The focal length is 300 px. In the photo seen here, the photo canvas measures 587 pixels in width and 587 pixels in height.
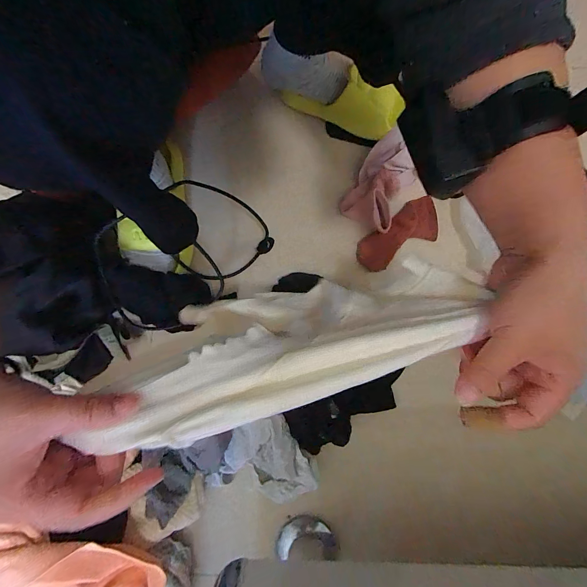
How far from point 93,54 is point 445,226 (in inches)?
21.72

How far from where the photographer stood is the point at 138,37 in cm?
39.9

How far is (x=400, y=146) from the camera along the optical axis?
48.8cm

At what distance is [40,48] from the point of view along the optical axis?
339 mm

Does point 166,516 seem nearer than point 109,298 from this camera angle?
Yes

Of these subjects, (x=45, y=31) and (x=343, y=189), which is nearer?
(x=45, y=31)

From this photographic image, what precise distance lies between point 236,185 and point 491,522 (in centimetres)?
59.1

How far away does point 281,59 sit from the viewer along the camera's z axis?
0.466 metres

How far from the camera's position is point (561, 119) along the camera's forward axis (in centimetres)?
18.1

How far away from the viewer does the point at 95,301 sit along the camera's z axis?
16.01 inches

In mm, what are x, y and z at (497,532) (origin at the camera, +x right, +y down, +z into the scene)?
(257, 302, 380)

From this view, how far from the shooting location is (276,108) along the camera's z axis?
1.716 ft

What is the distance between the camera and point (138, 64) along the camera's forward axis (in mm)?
406

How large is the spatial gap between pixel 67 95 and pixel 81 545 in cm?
49.6

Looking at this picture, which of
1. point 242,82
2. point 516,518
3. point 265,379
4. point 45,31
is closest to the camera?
point 265,379

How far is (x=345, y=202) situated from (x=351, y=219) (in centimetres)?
3.0

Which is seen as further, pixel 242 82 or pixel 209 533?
pixel 242 82

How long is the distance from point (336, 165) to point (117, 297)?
401 mm

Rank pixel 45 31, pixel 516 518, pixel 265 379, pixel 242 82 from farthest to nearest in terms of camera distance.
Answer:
pixel 242 82 → pixel 516 518 → pixel 45 31 → pixel 265 379

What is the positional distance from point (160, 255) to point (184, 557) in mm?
392

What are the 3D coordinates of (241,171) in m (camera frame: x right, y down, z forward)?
(-0.085, -0.201, 0.494)

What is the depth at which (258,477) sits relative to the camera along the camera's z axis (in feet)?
1.310

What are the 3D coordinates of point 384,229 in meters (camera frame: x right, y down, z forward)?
(0.134, -0.094, 0.442)
